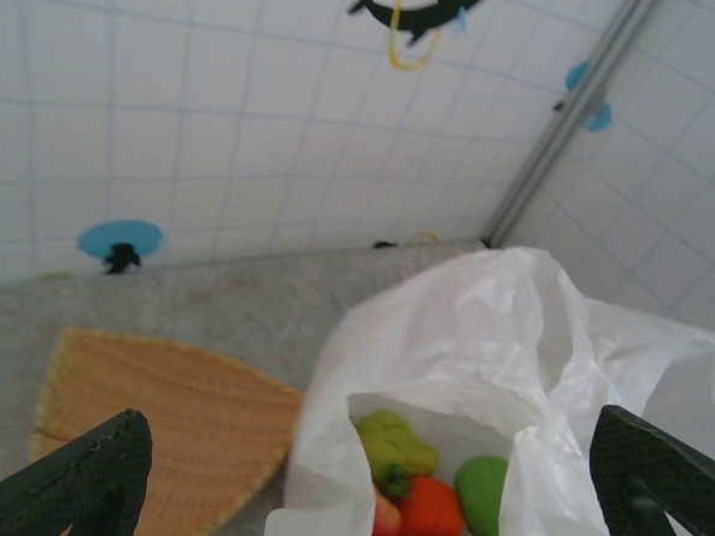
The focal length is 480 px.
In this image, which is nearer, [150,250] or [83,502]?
[83,502]

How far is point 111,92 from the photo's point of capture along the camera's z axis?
430 millimetres

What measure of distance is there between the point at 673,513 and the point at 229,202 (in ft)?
1.833

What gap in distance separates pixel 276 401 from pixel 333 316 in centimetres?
17.1

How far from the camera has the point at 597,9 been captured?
64.4cm

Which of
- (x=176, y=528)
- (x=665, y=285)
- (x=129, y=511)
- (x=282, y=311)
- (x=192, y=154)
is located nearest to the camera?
(x=129, y=511)

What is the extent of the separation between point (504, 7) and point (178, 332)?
53.5cm

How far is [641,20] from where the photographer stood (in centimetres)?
64.9

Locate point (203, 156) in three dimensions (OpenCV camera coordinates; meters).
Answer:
(-0.167, -0.121, 0.519)

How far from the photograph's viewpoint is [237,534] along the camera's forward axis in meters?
0.385

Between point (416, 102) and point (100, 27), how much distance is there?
35.9 centimetres

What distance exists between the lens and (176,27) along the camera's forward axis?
41.9 centimetres

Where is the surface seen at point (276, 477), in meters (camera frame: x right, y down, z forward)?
(-0.073, 0.189, 0.430)

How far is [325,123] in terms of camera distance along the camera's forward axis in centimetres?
56.5

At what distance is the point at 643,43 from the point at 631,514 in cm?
78.0

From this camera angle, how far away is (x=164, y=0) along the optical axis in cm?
40.1

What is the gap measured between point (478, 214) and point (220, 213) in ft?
1.540

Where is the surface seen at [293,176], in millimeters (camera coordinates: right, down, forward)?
(-79, -114, 597)

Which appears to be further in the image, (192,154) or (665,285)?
(665,285)

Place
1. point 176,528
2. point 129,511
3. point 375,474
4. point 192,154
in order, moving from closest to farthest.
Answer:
point 129,511 < point 176,528 < point 375,474 < point 192,154

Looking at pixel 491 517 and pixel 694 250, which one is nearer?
pixel 491 517

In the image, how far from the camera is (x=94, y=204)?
0.497 metres

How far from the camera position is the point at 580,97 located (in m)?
0.728
